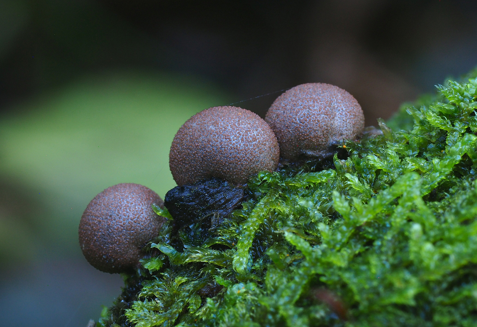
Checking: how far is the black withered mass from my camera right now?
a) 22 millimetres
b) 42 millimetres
b) 42 millimetres

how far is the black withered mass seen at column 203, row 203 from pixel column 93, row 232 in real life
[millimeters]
12 millimetres

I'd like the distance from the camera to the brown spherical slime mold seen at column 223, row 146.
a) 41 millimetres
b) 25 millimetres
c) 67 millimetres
a) 41 millimetres

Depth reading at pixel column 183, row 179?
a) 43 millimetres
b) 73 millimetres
a) 43 millimetres

